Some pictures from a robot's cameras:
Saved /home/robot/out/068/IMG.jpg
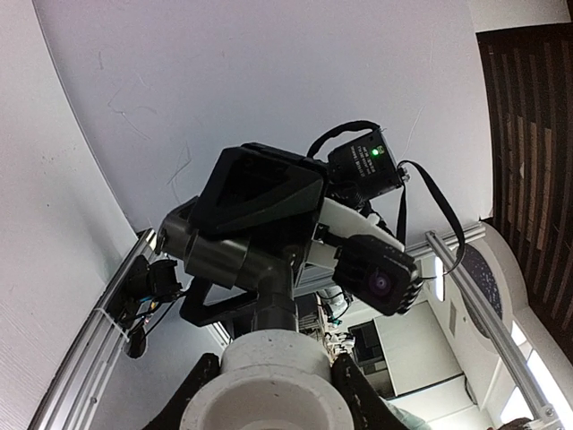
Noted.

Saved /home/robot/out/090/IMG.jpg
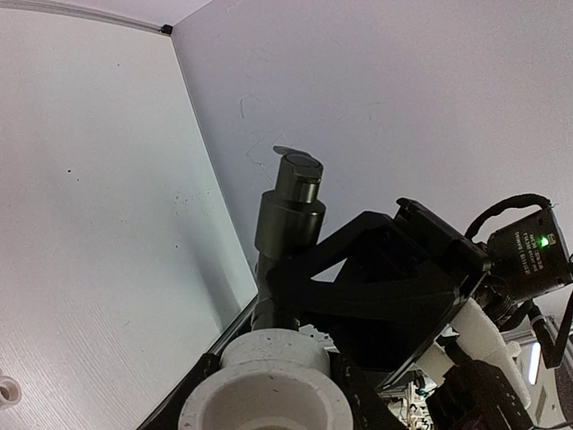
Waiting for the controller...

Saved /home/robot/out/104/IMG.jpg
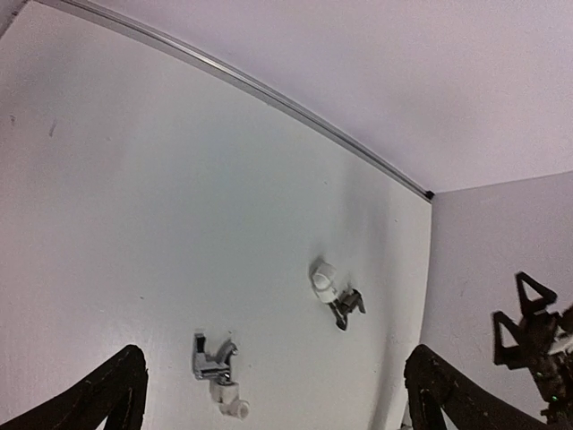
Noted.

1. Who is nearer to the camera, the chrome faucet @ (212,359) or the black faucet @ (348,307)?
chrome faucet
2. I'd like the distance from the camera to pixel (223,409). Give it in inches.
15.0
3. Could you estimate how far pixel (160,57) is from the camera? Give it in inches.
16.8
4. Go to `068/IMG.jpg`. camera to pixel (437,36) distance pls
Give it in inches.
21.3
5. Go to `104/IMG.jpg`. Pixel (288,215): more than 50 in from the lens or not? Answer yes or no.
No
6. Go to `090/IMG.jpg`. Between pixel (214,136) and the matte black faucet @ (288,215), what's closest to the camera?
matte black faucet @ (288,215)
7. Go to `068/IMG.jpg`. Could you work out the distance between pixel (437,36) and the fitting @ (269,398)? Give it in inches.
28.9
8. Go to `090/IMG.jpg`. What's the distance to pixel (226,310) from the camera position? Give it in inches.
25.2
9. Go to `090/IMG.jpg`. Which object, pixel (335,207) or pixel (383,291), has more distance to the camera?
pixel (335,207)
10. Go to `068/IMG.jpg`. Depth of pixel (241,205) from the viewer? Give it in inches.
5.9
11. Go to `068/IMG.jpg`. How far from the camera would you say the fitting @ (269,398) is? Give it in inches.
2.7
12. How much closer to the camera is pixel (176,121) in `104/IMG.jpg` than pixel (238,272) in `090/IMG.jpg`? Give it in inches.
11.2
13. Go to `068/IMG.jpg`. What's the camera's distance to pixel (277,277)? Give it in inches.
5.3
